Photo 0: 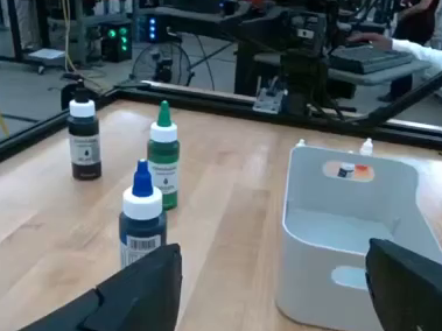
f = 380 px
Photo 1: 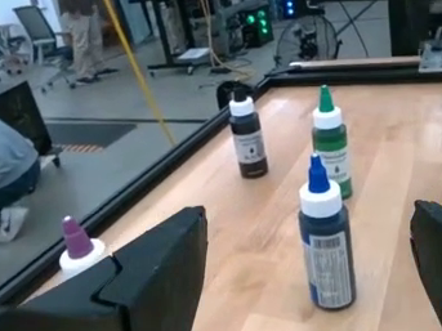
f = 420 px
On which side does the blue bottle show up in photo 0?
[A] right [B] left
[B]
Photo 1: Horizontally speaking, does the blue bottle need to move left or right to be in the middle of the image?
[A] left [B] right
[A]
